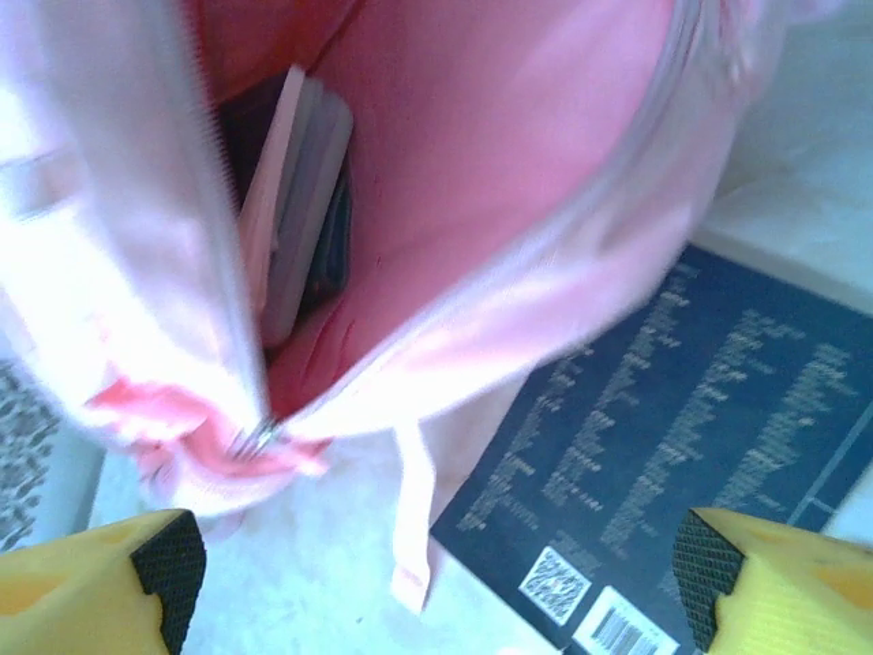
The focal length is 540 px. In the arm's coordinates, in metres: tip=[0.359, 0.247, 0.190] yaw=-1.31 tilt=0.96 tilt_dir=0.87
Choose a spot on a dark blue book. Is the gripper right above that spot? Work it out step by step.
Dark blue book: at (682, 423)
Where the gripper would land: (692, 507)
Offset right in the picture ~ 0.001 m
Offset up in the picture ~ 0.034 m
Picture right, in the arm's axes = (cos(yaw), sin(yaw)) = (cos(-1.31), sin(-1.31)) = (0.258, -0.966)
Picture up, in the arm's axes = (-sin(yaw), cos(yaw)) = (0.966, 0.258)
Move = offset right * picture right + offset up * picture up = 0.001 * (0.258, -0.966) + 0.034 * (0.966, 0.258) = (0.033, 0.008) m
New position = tip + move = (0.359, 0.247) + (0.033, 0.008) = (0.392, 0.255) m
Distance to move = sqrt(0.033**2 + 0.008**2) = 0.034 m
Lined up (within 0.02 m)? 0.034 >= 0.02, so no
